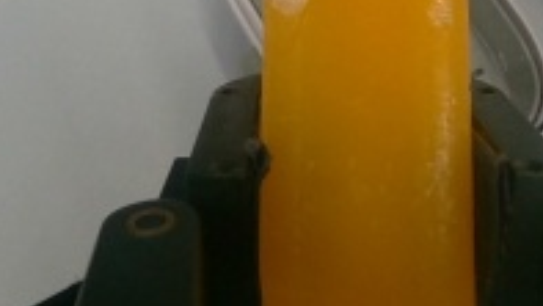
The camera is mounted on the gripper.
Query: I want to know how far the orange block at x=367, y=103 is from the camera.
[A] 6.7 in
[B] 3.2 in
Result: B
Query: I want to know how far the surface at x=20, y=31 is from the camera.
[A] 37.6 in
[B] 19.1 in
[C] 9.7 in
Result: C
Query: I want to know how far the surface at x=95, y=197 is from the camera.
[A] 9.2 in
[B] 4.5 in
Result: A
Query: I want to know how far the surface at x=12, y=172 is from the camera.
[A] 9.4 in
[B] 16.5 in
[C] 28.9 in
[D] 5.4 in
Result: A
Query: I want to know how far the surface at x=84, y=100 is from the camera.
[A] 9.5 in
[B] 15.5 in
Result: A
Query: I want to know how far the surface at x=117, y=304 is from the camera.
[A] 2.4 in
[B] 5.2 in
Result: A
